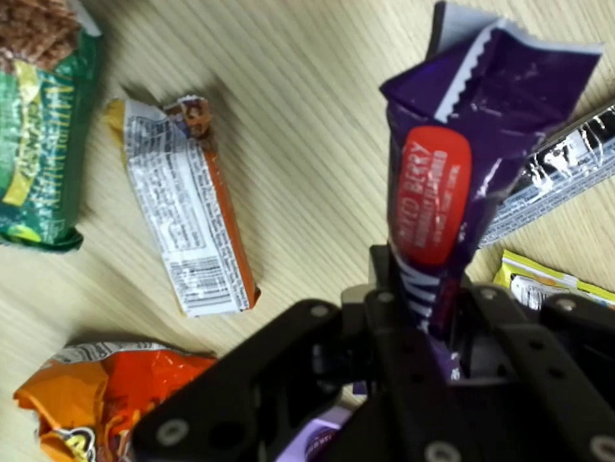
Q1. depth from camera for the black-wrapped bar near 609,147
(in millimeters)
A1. around 222 mm

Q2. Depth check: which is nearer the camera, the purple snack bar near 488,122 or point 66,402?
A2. the purple snack bar near 488,122

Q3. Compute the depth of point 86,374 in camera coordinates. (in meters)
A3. around 0.255 m

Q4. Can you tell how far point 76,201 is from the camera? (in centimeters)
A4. around 23.4 cm

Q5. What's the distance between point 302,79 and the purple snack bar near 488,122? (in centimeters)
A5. around 12.7 cm

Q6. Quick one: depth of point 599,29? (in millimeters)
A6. around 212 mm

